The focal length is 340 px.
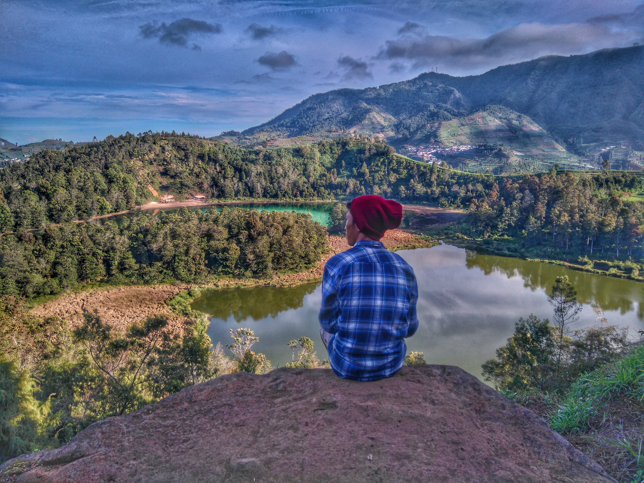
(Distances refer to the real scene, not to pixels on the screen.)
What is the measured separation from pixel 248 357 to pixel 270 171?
59.0m

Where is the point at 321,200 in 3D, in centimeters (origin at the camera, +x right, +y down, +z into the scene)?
(-1, -735, 5997)

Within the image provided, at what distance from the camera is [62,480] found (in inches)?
57.2

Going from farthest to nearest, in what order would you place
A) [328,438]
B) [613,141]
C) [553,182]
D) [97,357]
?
[613,141], [553,182], [97,357], [328,438]

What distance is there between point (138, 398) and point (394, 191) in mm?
49569

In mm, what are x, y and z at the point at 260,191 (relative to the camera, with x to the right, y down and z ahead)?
(-11110, -9049, 61156)

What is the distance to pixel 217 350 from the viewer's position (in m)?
12.1

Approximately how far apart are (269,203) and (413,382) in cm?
5798

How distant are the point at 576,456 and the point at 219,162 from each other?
68500mm

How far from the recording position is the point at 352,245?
2.02m

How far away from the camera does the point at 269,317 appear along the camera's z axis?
694 inches

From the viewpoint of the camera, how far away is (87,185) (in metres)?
39.0

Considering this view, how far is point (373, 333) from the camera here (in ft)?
6.00

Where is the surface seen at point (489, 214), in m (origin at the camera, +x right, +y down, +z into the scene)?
(16.36, -2.63, 33.06)

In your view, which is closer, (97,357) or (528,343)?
(97,357)

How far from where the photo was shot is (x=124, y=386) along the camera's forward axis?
6527 mm

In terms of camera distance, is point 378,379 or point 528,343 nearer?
point 378,379

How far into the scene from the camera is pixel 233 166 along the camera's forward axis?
65688 mm

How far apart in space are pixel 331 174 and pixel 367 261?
2504 inches

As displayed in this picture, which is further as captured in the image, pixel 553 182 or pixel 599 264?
pixel 553 182

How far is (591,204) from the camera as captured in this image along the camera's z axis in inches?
1061

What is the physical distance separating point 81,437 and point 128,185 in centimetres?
5136

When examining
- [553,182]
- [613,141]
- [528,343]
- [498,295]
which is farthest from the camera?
[613,141]
